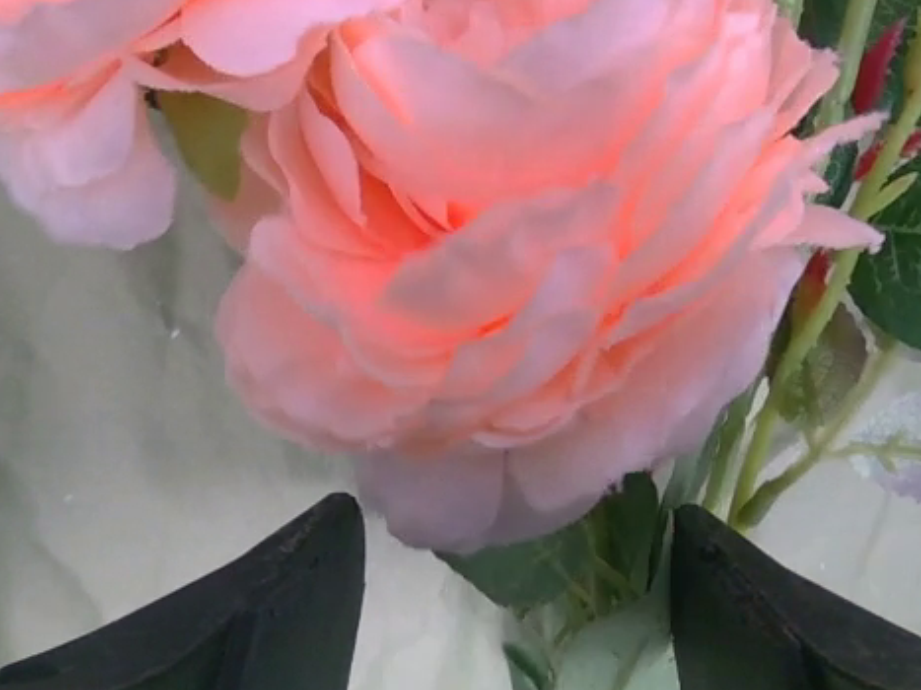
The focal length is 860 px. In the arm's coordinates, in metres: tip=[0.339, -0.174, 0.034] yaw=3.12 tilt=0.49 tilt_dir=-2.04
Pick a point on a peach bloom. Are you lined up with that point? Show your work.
Peach bloom: at (517, 271)
Going straight down, the gripper lands at: (510, 515)
Gap right in the image ≈ -0.009 m
Gap up in the image ≈ 0.056 m
Image right, in the arm's axes = (cos(yaw), sin(yaw)) = (cos(3.12), sin(3.12)) = (-1.000, 0.022)
Image up, in the arm's axes = (-sin(yaw), cos(yaw)) = (-0.022, -1.000)
Move = gap right × image right + gap up × image up = -0.009 × (-1.000, 0.022) + 0.056 × (-0.022, -1.000) = (0.008, -0.056) m
Target = tip + move = (0.339, -0.174) + (0.008, -0.056) = (0.347, -0.230) m
Distance to move = √(0.008² + (-0.056)²) = 0.057 m
Lined up (within 0.02 m)? 0.057 ≥ 0.02, so no
